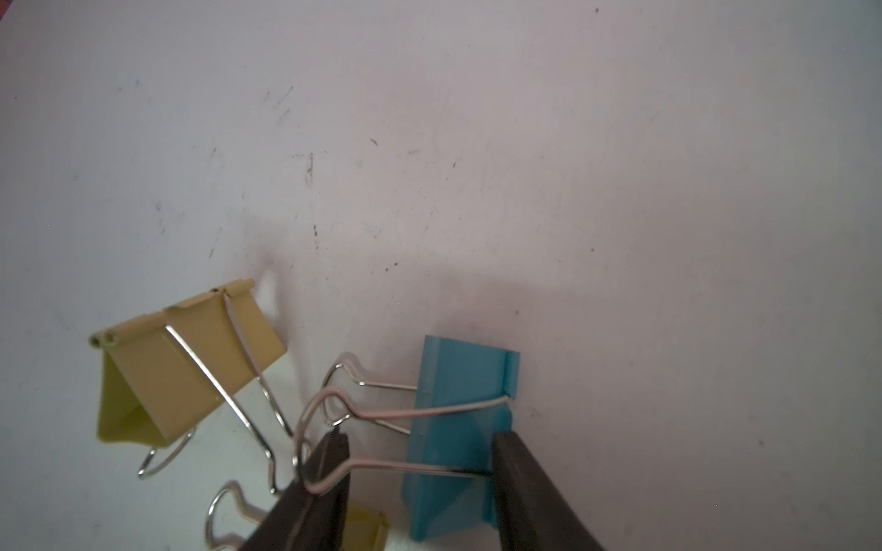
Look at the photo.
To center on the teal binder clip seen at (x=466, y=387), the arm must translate right.
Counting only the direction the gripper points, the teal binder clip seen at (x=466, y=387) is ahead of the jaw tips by 9mm.
